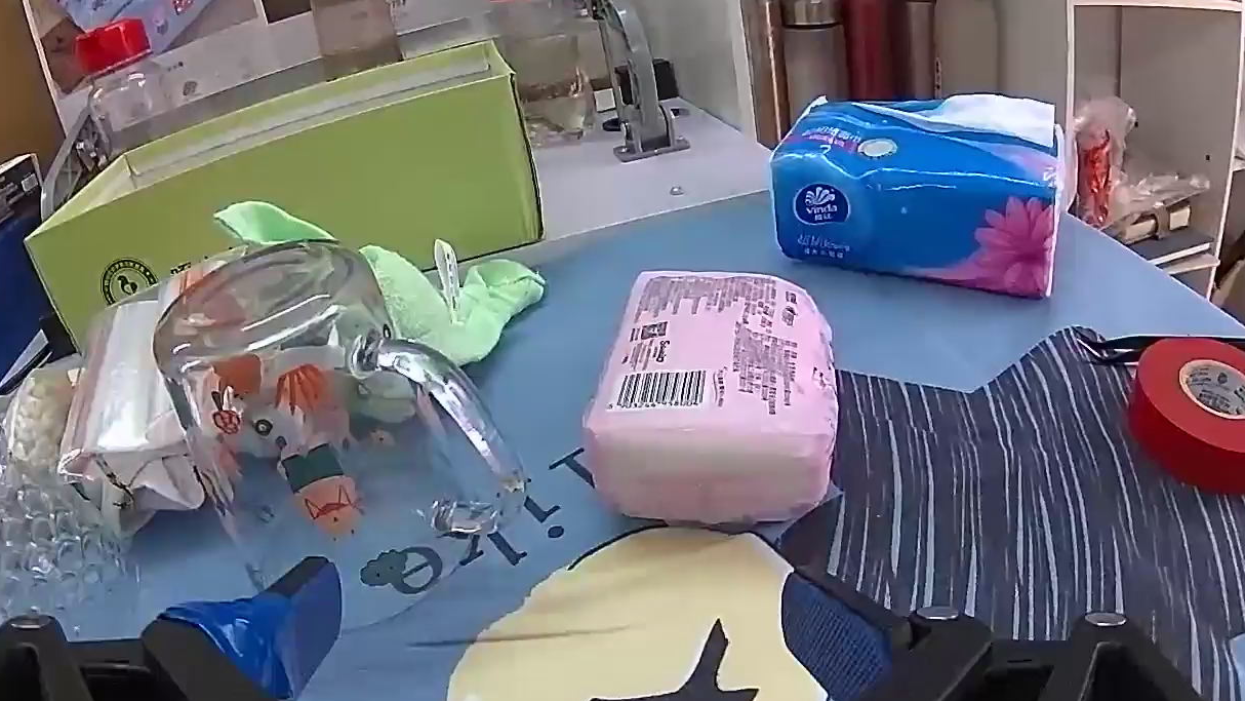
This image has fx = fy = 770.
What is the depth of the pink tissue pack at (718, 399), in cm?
22.7
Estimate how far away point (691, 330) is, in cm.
24.4
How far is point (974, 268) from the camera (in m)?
0.294
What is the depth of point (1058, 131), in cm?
28.4
